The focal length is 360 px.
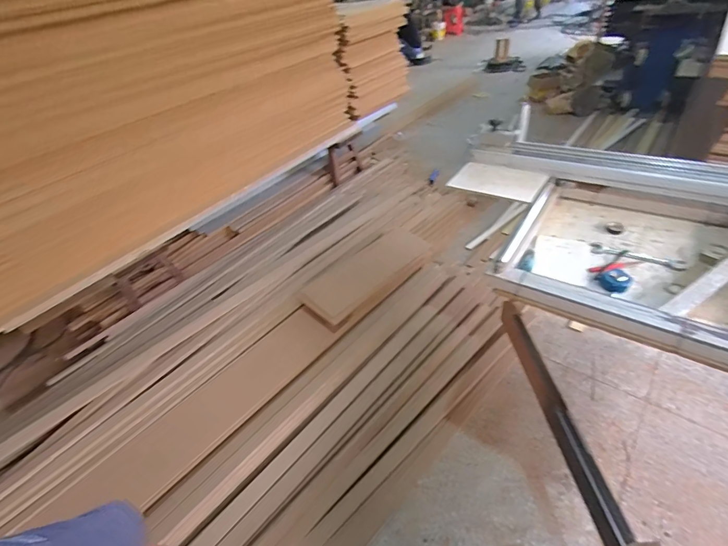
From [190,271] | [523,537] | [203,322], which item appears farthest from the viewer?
[190,271]

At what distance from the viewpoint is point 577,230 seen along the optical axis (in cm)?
109.1

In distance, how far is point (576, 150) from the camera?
117.2cm

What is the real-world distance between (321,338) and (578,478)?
99.4 cm

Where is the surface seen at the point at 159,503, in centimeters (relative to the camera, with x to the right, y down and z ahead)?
(-64.9, 73.1, 114.1)

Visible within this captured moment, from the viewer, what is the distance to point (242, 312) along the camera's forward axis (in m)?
1.65

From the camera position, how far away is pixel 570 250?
3.369ft

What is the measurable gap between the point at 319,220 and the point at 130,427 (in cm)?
141.1

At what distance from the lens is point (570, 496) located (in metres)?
1.19

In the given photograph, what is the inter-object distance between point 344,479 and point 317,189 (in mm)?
1924

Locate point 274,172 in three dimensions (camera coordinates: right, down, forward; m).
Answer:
(-0.542, -0.609, 2.178)

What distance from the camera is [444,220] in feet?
7.37

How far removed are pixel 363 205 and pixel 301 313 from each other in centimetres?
92.6

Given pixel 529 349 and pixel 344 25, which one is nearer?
pixel 529 349

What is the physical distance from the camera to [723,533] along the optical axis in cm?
107.9

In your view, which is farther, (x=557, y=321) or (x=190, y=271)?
(x=190, y=271)

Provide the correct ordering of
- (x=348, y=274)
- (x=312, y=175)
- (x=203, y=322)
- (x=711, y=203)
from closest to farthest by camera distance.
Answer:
(x=711, y=203), (x=203, y=322), (x=348, y=274), (x=312, y=175)

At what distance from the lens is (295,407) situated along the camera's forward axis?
4.373 ft

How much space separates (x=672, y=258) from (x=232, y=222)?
209.1cm

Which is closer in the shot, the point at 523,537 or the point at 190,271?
the point at 523,537

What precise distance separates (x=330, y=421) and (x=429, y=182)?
193.5cm

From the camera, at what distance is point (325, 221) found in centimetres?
220.8

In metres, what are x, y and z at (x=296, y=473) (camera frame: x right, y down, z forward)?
(-0.226, 0.673, 1.203)
